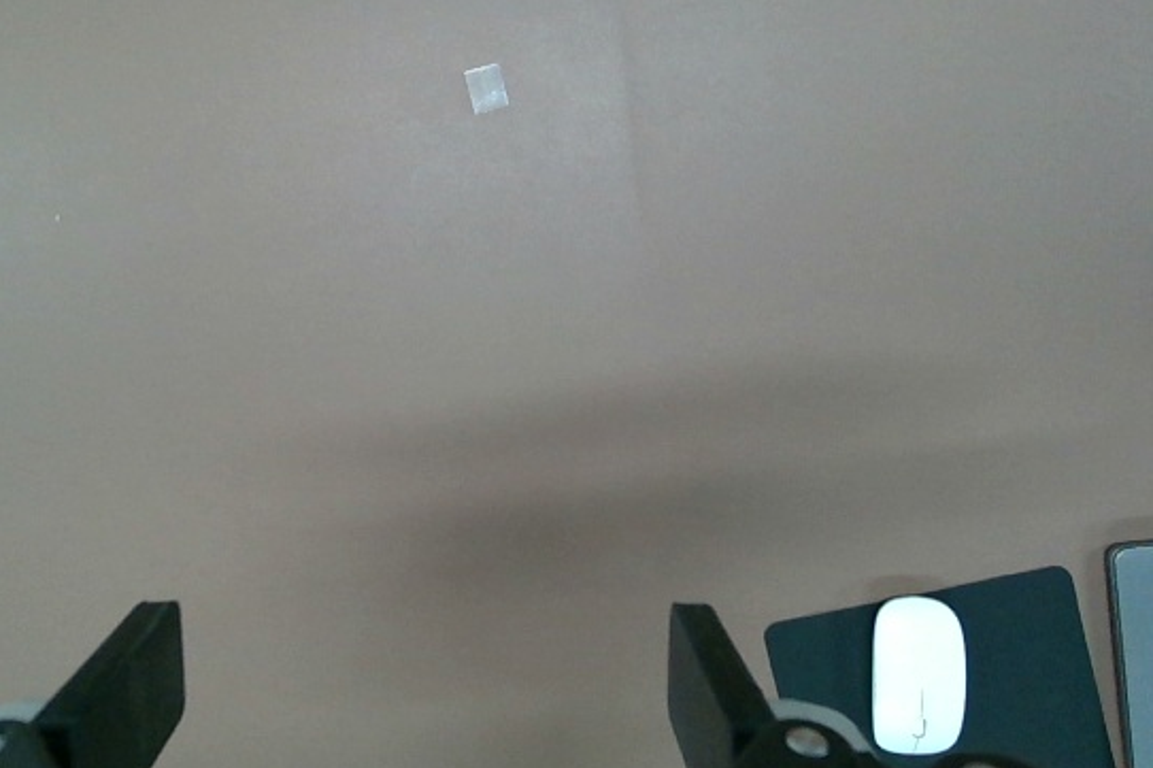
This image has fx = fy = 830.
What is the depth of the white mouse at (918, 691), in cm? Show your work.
Physical size ≈ 10.5 cm
Endpoints: (918, 596), (918, 754)
Size in the image = 754 − 596 = 158 px
Depth = focal length × physical size / size in the image = 830 × 10.5 / 158 = 55.2 cm
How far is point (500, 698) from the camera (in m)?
0.603
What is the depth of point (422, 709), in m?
0.611
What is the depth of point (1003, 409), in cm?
54.2
